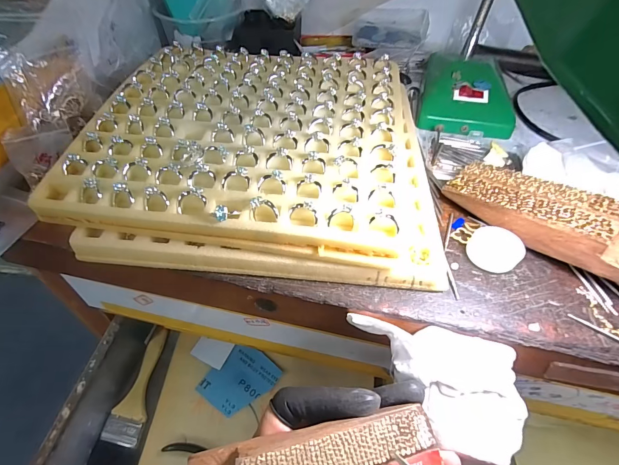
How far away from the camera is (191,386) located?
0.39m

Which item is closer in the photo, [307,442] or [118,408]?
[307,442]

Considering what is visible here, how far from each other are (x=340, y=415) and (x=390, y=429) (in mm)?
27

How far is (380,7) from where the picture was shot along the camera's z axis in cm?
45.1

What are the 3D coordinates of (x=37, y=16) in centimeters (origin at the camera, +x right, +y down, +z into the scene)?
(-23.1, -18.1, 27.4)

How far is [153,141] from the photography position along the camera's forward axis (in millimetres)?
254

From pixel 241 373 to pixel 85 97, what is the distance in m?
0.34

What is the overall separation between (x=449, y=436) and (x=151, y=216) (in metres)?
0.22

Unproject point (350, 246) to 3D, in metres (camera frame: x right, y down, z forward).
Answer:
(0.025, 0.011, 0.213)

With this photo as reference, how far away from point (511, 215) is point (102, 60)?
415 mm

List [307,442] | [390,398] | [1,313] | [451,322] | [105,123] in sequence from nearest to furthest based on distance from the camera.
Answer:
[307,442] < [390,398] < [451,322] < [105,123] < [1,313]

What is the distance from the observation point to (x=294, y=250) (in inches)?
8.39

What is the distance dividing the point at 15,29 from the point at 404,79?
0.39m

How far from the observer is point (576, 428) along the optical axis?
14.33 inches

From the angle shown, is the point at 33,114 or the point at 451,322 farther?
the point at 33,114

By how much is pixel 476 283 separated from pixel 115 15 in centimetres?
43.5

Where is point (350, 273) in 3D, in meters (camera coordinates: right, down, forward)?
(0.026, 0.028, 0.220)

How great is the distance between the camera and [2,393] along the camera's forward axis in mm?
1005

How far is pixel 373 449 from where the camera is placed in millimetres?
167

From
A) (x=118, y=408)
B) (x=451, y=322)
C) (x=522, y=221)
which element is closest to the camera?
(x=451, y=322)

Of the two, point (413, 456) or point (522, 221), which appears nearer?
point (413, 456)

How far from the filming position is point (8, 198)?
0.26 m

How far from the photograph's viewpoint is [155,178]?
0.24m
